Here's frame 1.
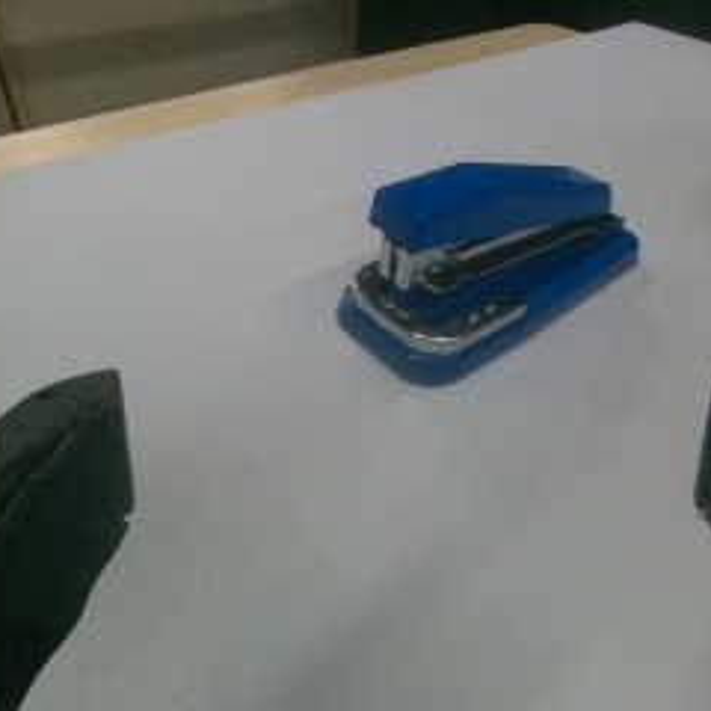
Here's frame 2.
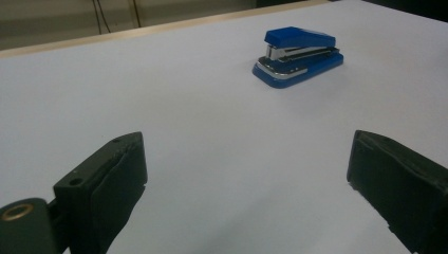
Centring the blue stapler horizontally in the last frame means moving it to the left.
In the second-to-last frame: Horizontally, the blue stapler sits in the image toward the right.
